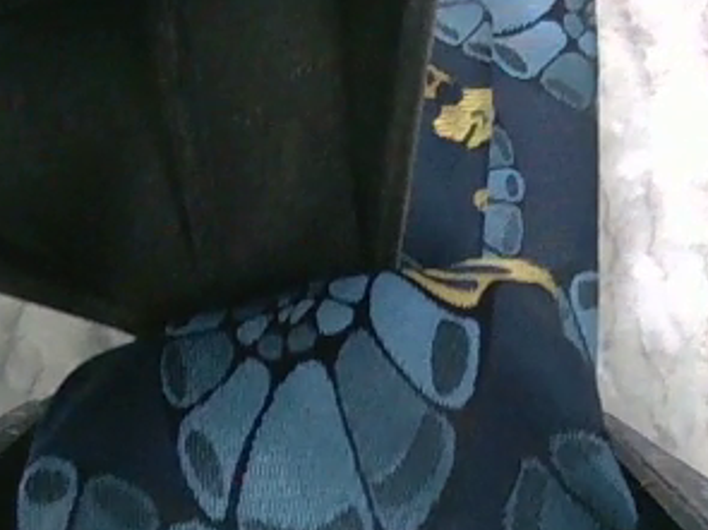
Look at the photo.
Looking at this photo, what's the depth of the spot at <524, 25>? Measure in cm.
16.7 centimetres
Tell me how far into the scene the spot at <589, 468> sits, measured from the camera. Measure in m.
0.104 metres
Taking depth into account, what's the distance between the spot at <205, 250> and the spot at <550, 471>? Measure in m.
0.044 metres
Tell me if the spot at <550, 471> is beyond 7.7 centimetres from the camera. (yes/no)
Yes
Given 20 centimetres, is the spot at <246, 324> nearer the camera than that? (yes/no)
Yes
